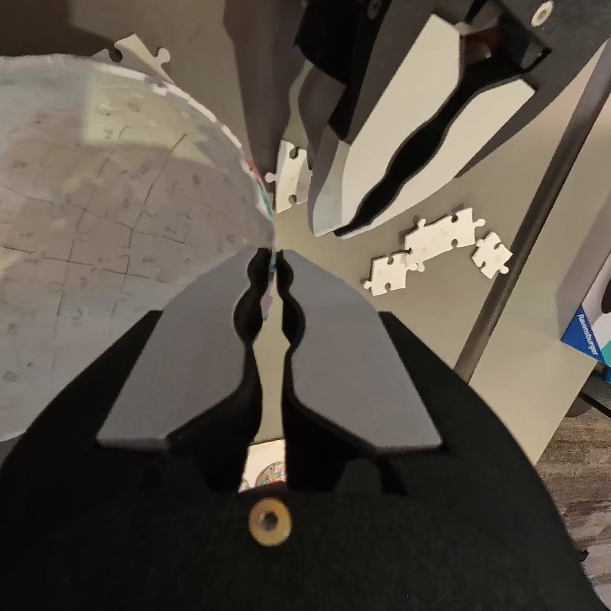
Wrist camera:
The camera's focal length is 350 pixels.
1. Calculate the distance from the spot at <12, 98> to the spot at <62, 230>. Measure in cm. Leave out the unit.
6.9
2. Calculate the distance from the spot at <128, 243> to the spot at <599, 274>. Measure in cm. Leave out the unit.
38.2
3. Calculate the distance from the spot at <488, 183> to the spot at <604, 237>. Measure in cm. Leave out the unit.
13.9
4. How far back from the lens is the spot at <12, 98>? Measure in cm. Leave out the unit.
9.9
